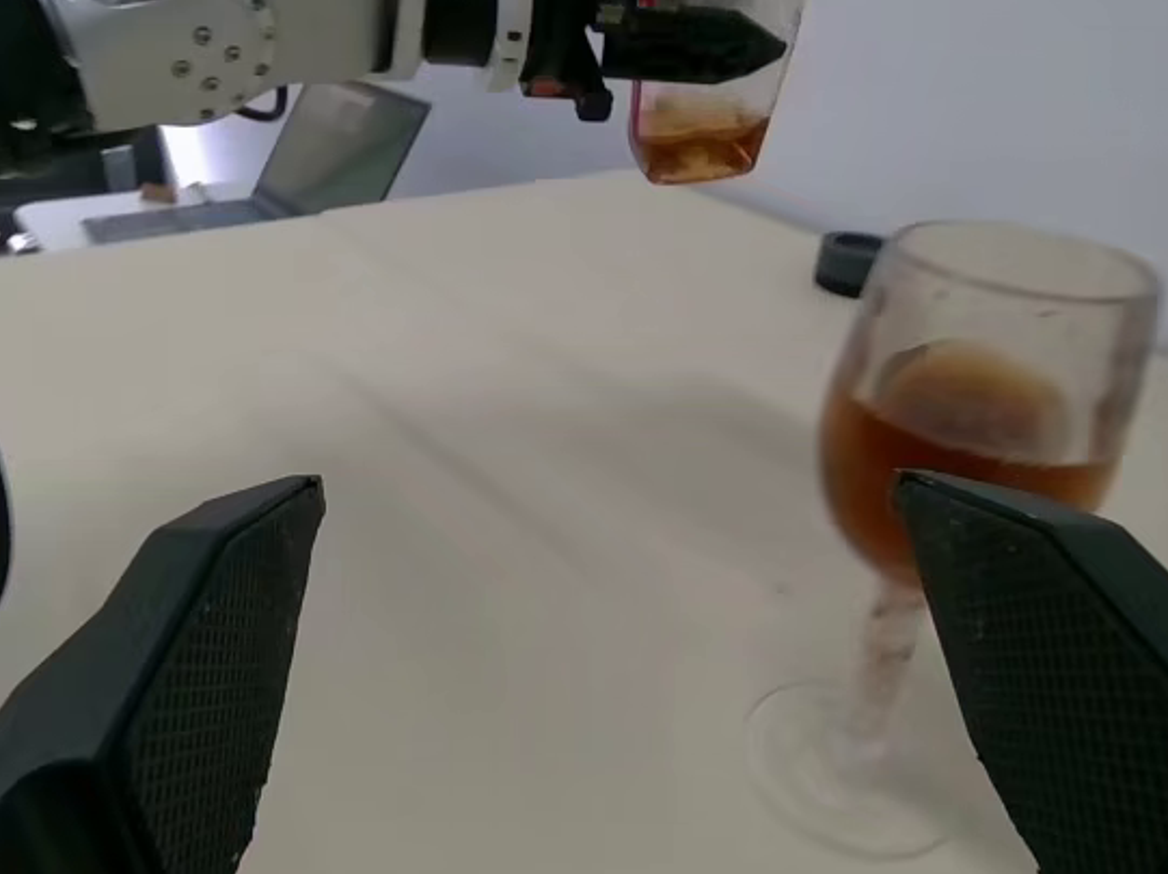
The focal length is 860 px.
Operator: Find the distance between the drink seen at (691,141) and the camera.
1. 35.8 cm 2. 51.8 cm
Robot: 1. 35.8 cm
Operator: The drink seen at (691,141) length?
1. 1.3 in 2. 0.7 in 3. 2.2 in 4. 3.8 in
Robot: 3. 2.2 in
